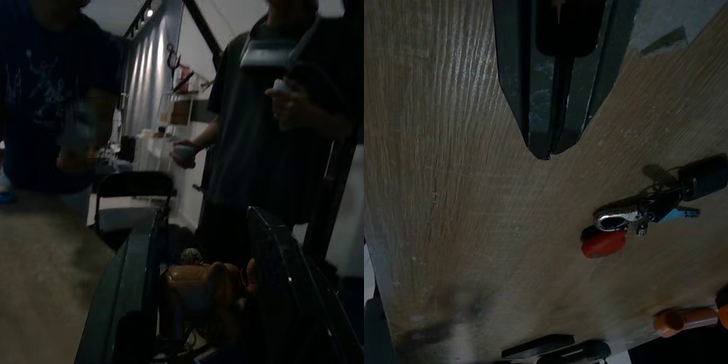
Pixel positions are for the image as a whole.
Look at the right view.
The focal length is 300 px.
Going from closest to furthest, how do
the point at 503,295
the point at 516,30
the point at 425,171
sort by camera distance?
1. the point at 516,30
2. the point at 425,171
3. the point at 503,295

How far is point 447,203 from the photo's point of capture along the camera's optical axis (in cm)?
19.5

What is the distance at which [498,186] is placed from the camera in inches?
7.50

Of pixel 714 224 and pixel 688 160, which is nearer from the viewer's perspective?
pixel 688 160

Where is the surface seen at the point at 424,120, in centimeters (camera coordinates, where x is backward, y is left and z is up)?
(-14.1, 5.8, 3.0)

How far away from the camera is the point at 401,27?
10.9 cm

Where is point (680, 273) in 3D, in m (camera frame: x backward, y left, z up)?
(-0.397, -0.173, -0.118)

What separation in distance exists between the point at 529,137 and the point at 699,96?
11.9cm

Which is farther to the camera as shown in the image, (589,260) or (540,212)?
(589,260)

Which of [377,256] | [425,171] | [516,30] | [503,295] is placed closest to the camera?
[516,30]

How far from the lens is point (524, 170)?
0.183 m

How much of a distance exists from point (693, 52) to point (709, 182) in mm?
103

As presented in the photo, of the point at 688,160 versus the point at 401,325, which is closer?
the point at 688,160

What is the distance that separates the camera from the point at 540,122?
84 mm

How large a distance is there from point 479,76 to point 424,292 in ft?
0.887

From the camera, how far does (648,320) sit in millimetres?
608

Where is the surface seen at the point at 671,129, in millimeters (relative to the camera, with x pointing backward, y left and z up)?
(-181, -73, 31)

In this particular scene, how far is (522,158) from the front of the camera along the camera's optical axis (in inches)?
6.83

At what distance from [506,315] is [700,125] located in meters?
0.368

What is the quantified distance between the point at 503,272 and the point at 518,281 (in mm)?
35

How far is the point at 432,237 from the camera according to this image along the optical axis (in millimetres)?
225

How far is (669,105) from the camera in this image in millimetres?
165

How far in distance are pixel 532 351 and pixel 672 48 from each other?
637 mm
